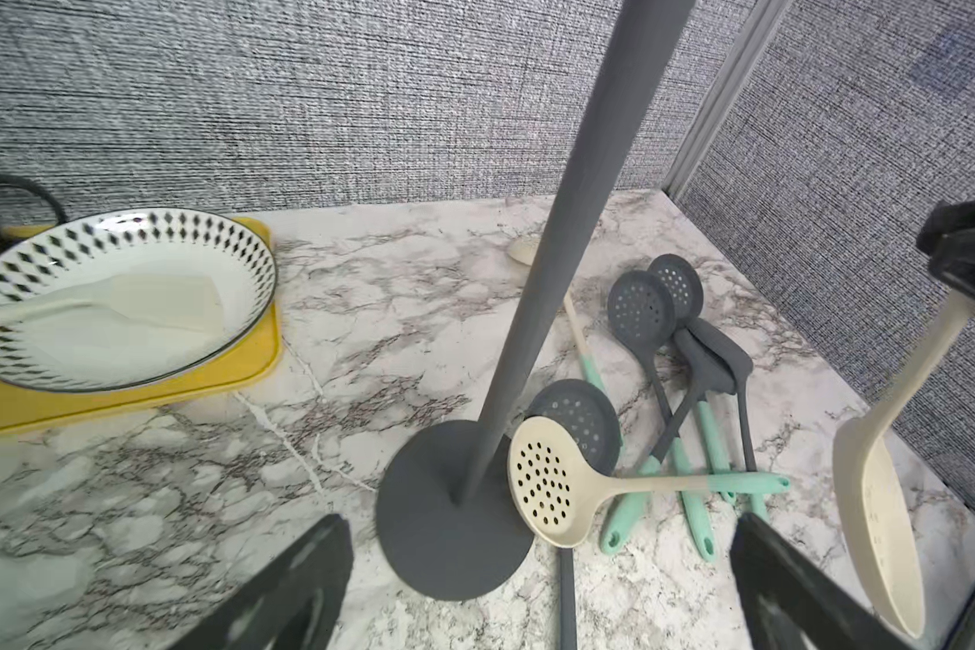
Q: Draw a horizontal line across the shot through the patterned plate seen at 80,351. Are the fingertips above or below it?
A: The fingertips appear below the patterned plate seen at 80,351 in the shot.
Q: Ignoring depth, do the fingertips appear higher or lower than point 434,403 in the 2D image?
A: The fingertips are lower in the 2D image.
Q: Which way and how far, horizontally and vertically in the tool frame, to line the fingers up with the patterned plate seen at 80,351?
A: Move the gripper 366 millimetres to the left and 81 millimetres down.
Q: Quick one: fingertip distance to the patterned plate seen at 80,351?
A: 427 millimetres from the fingertips.
